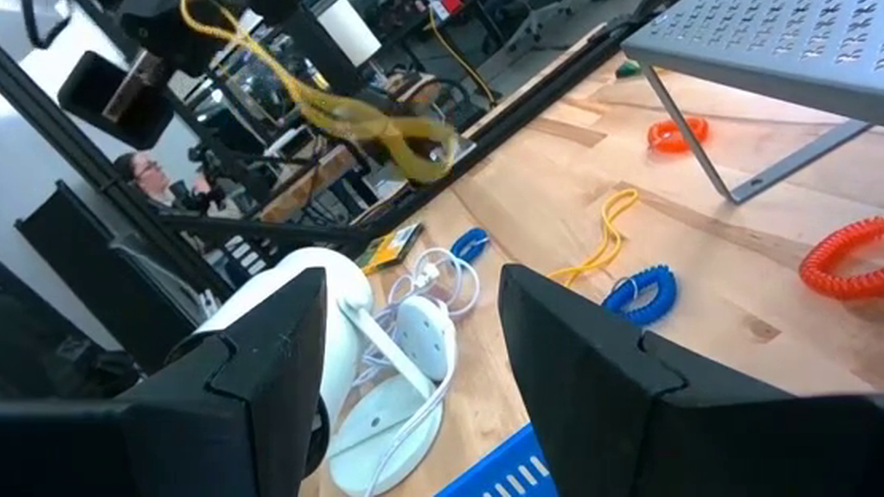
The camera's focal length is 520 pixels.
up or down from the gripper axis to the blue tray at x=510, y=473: down
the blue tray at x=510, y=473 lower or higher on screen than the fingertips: lower
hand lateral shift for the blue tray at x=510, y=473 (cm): right 5.3
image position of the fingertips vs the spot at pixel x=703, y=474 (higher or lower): higher
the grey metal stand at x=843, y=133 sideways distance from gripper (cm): right 29.2
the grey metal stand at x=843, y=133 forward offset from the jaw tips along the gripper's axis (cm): 23.4
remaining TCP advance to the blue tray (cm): 9.1
